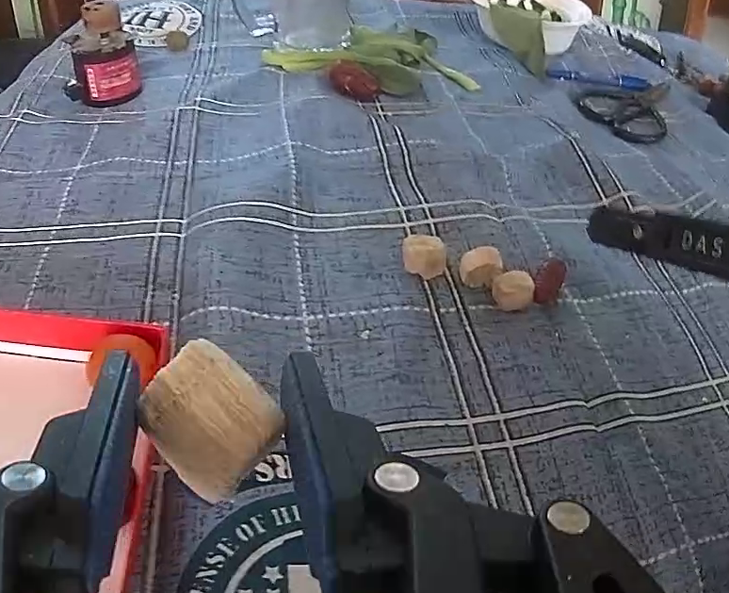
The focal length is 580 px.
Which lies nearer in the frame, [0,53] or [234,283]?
[234,283]

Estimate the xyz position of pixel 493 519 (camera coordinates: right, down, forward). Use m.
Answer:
(0.021, 0.034, 0.083)

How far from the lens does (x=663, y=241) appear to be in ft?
0.63

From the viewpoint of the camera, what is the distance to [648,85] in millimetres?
556

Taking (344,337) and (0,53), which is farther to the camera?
(0,53)

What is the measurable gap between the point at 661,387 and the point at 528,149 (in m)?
0.22

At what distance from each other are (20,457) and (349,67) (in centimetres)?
39.3

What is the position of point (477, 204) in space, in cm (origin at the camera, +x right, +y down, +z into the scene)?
(7.6, -5.8, 37.4)

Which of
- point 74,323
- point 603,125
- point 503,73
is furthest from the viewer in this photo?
point 503,73

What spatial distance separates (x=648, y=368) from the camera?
28.9 cm

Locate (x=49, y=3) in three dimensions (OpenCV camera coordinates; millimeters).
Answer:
(-719, -692, 1097)

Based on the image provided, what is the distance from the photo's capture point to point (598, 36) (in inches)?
25.67

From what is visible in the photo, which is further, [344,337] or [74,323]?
[344,337]

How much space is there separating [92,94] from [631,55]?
24.28 inches

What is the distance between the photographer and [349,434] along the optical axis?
0.10m

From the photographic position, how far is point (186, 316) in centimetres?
28.1

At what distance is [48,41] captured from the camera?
1.08m

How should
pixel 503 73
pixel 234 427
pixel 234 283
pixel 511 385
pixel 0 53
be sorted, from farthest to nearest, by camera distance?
pixel 0 53
pixel 503 73
pixel 234 283
pixel 511 385
pixel 234 427

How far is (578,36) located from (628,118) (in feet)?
0.69

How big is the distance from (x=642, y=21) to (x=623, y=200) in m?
1.02

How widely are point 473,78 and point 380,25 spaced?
5.58 inches

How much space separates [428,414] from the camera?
260mm

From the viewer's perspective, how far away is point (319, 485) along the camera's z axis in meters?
0.08
